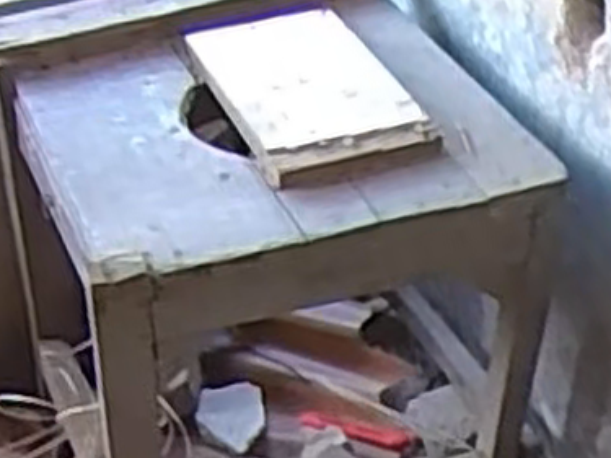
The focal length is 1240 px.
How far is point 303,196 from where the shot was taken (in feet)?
3.38

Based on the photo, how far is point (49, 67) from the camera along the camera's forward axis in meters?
1.20

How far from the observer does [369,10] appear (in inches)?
50.91

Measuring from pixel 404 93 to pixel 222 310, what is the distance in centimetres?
26.9

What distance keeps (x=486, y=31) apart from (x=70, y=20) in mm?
407

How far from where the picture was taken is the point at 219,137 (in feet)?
3.64

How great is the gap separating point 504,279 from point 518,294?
0.070 feet

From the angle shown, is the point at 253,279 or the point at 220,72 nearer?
the point at 253,279

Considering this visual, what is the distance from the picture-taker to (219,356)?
1467 millimetres

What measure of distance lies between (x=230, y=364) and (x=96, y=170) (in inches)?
18.26

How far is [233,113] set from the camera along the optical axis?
3.649 ft

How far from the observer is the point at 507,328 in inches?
46.72

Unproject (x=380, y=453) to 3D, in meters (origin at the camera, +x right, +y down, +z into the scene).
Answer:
(0.081, 0.244, 1.343)

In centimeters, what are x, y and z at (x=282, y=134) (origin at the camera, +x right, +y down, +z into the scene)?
(-2.0, -8.3, 108.9)

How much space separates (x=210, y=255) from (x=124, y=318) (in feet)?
0.32

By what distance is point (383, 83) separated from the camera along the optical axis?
112.8cm

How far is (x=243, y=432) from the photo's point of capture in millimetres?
1396

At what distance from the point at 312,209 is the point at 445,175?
126 millimetres

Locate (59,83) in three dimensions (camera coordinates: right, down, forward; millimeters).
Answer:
(-233, -137, 1172)

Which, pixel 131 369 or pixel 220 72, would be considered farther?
pixel 220 72

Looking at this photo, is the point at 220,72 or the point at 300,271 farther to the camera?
the point at 220,72
